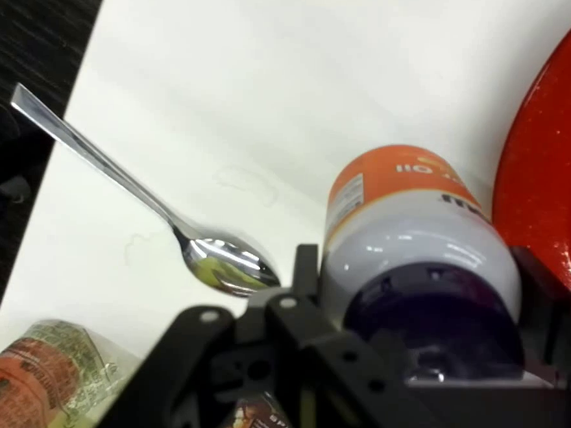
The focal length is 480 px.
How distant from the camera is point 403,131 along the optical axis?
235 millimetres

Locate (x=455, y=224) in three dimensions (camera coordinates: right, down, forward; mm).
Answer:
(48, 3, 131)

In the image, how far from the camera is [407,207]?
137 mm

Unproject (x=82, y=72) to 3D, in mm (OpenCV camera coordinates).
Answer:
(-113, -79, 278)

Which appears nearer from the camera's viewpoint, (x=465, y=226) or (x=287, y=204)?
(x=465, y=226)

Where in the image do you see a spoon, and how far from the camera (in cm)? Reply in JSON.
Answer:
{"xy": [228, 264], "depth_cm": 30.5}

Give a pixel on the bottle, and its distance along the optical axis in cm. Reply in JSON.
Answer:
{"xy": [410, 225], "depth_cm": 13.1}

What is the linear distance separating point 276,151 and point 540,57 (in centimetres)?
13.6

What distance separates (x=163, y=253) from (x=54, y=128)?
0.100 meters

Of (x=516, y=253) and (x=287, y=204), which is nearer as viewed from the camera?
(x=516, y=253)

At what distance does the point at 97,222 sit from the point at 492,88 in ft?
0.842

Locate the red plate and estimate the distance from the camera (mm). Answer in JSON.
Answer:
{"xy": [560, 148], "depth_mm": 190}

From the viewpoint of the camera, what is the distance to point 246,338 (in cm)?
11.5

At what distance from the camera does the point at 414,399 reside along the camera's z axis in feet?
0.258

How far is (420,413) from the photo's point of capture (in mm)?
74

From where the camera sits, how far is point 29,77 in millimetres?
1452

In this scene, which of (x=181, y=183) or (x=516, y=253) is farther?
(x=181, y=183)

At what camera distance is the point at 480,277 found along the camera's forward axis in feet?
0.407

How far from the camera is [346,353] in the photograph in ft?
0.305

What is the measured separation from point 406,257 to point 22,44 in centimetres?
155.8
